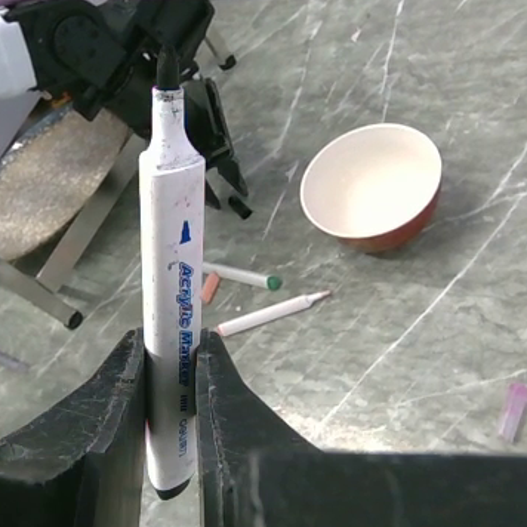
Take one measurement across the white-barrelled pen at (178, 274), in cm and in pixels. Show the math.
True size ≈ 1.2 cm
Edge pixels: (142, 274), (202, 274)
Size in pixels = 202 − 142 = 60 px
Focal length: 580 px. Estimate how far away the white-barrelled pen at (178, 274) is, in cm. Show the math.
Depth = focal length × true size ÷ size in pixels = 580 × 1.2 ÷ 60 = 11.6 cm
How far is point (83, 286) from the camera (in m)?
0.682
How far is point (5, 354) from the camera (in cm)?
69.0
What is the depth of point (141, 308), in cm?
62.0
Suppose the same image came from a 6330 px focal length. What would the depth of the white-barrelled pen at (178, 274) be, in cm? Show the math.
Depth = focal length × true size ÷ size in pixels = 6330 × 1.2 ÷ 60 = 126.6 cm
